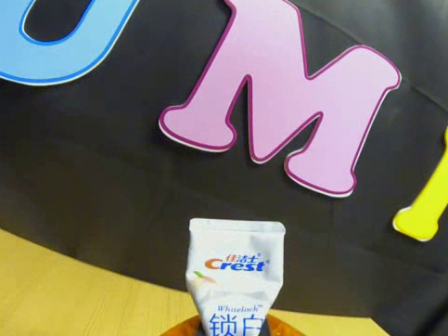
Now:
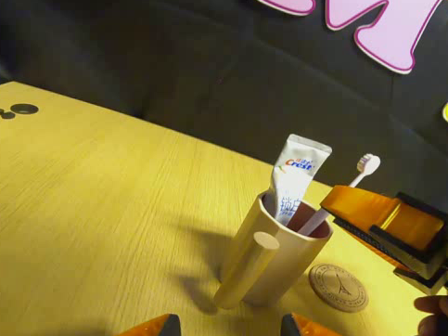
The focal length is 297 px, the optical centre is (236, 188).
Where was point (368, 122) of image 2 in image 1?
[311, 252]
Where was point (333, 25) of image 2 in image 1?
[258, 158]
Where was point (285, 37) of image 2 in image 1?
[207, 178]
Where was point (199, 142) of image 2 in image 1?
[131, 282]
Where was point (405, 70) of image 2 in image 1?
[346, 192]
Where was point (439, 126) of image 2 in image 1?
[390, 237]
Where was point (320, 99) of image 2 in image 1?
hidden
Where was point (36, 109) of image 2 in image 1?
out of view
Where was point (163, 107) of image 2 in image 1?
[91, 248]
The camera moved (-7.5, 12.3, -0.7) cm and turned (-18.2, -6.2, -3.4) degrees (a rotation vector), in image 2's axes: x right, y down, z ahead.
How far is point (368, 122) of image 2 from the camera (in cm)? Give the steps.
Same point in image 1: (311, 252)
Lens distortion: too large to triangulate
Depth by eye ≈ 55.5 cm
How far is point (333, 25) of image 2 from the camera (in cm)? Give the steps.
Same point in image 1: (258, 158)
Lens distortion: too large to triangulate
Depth by eye ≈ 42.3 cm
